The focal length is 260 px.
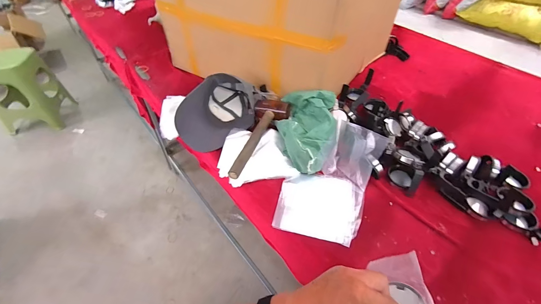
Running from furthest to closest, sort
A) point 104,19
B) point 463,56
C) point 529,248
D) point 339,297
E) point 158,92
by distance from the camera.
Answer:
point 104,19 → point 463,56 → point 158,92 → point 529,248 → point 339,297

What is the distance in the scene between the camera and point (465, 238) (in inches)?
21.79

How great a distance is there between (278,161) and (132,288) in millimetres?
986

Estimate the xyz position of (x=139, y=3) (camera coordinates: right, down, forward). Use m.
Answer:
(-0.762, -0.870, 1.514)

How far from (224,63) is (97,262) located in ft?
3.599

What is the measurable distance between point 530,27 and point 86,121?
3450 millimetres

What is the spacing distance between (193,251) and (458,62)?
143.3 cm

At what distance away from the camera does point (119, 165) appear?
1694 millimetres

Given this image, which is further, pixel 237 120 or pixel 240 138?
pixel 237 120

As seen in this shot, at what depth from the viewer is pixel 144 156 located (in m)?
1.689

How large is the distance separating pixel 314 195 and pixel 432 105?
21.56 inches

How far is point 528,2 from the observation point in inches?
74.90

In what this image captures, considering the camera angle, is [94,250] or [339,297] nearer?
[339,297]

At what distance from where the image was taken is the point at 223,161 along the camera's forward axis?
0.663 metres

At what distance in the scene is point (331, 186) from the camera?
64.1 centimetres

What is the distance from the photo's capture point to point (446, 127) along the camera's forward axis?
2.618 feet

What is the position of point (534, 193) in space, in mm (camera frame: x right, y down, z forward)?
(645, 101, 635)

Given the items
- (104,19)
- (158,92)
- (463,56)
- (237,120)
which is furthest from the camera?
(104,19)

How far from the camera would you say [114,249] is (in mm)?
1233

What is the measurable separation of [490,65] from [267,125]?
1014mm

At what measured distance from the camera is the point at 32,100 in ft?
5.979

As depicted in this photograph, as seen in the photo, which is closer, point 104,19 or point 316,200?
point 316,200

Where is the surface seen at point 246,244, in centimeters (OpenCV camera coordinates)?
(-11.5, 43.8, 123.2)
